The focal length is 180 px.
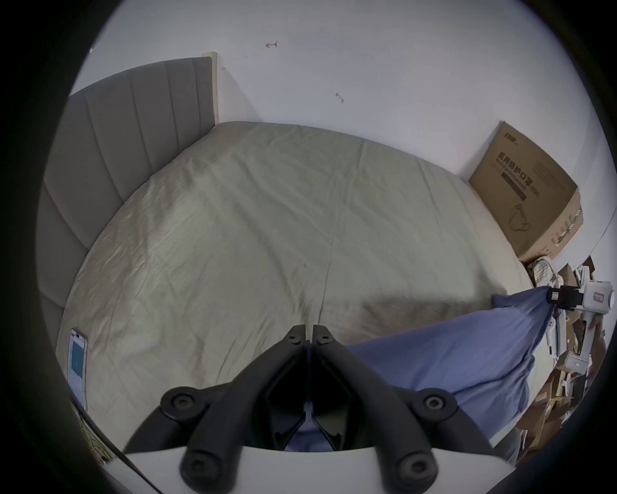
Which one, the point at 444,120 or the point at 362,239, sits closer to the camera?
the point at 362,239

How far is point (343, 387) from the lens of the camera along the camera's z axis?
58 millimetres

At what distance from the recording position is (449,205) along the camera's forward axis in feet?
1.702

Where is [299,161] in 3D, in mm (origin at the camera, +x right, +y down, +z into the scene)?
(-27, -254, 497)

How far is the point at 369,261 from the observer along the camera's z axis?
315 mm

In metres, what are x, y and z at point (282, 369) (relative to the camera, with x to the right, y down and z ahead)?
(-0.011, 0.052, 0.066)

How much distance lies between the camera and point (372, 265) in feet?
1.022

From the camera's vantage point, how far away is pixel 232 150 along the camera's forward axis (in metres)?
0.506

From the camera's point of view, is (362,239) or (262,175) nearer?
(362,239)

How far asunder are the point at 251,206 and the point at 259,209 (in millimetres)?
19

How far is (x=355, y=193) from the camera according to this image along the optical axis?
0.436 meters

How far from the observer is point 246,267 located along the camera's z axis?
0.272 m

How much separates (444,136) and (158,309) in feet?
4.146

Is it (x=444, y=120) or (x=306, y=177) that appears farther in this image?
(x=444, y=120)

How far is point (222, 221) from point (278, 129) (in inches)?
22.85

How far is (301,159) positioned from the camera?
506 millimetres

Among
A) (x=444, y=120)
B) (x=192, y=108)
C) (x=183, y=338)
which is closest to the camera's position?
(x=183, y=338)

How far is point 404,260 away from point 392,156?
1.854ft

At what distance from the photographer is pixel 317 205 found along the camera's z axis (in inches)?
15.05

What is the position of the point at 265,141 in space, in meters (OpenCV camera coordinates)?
(-0.155, -0.375, 0.566)

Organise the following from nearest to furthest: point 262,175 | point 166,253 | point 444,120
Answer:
point 166,253 → point 262,175 → point 444,120

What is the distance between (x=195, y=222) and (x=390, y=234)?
0.400 meters

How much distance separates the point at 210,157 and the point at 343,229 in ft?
1.507
